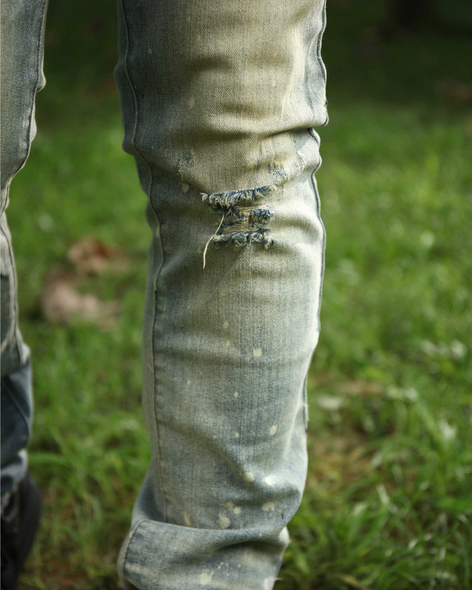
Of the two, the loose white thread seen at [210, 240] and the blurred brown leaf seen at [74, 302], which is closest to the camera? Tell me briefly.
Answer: the loose white thread
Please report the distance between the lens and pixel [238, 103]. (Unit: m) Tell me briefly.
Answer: Close to 0.86 meters.
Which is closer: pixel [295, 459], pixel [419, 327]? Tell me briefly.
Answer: Should be pixel [295, 459].
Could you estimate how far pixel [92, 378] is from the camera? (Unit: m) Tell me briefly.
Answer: Roughly 1.49 meters from the viewpoint.
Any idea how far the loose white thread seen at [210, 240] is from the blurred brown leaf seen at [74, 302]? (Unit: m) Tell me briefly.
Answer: approx 0.89 meters
